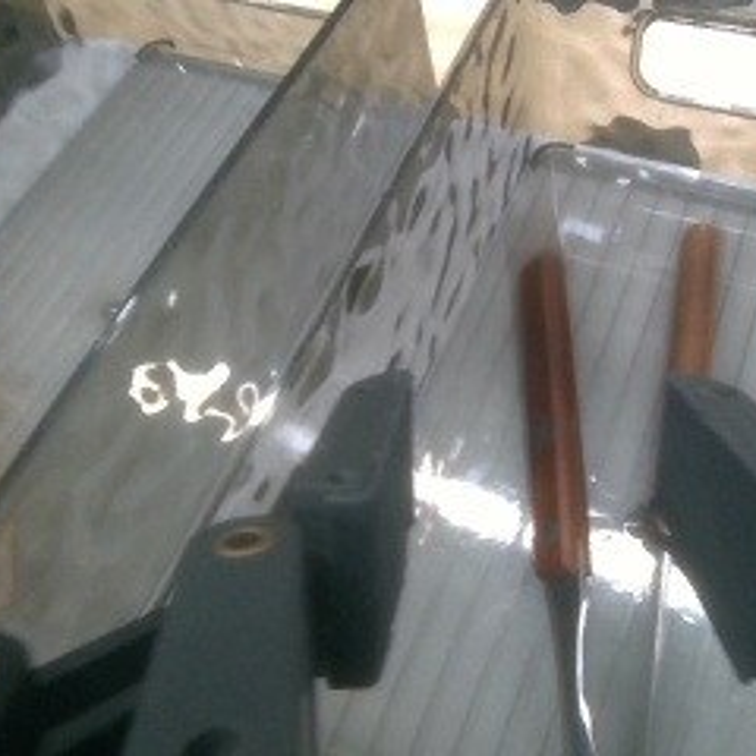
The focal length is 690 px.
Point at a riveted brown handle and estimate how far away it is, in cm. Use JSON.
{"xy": [562, 559], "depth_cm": 18.3}
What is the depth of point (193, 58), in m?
0.30
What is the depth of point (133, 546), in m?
0.18
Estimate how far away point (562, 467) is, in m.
0.19
